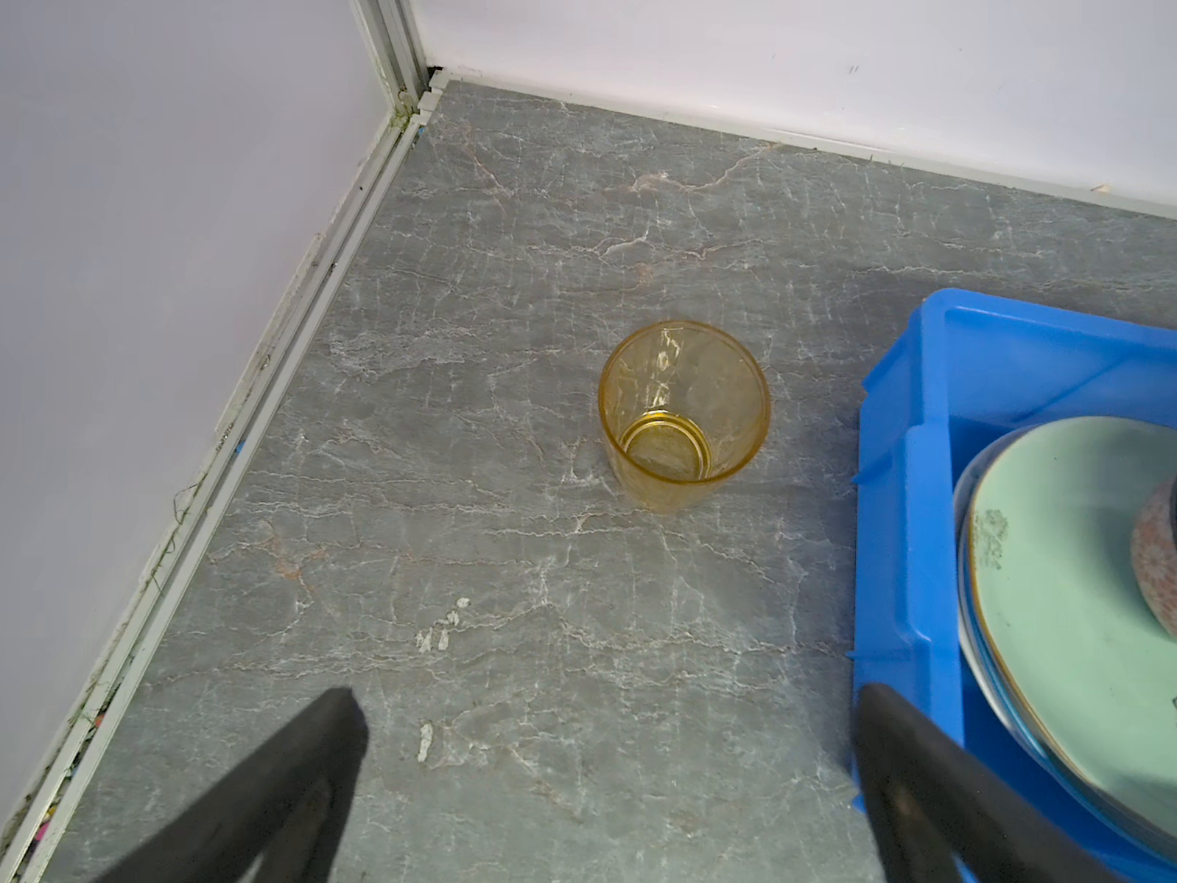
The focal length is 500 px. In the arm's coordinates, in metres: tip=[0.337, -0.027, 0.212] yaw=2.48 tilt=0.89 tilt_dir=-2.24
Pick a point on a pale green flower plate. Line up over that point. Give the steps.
Pale green flower plate: at (1173, 750)
Going straight down, the gripper lands at: (584, 694)
Gap right in the picture ≈ 0.277 m
Gap up in the picture ≈ -0.024 m
Picture right, in the arm's axes = (cos(yaw), sin(yaw)) = (cos(2.48), sin(2.48)) = (-0.789, 0.614)
Picture up, in the arm's axes = (-sin(yaw), cos(yaw)) = (-0.614, -0.789)
Move = gap right × picture right + gap up × picture up = 0.277 × (-0.789, 0.614) + (-0.024) × (-0.614, -0.789) = (-0.204, 0.189) m
Target = tip + move = (0.337, -0.027) + (-0.204, 0.189) = (0.133, 0.162) m
Length of the move = √((-0.204)² + 0.189²) = 0.278 m
Lined up already (within 0.02 m)? 0.278 ≥ 0.02, so no
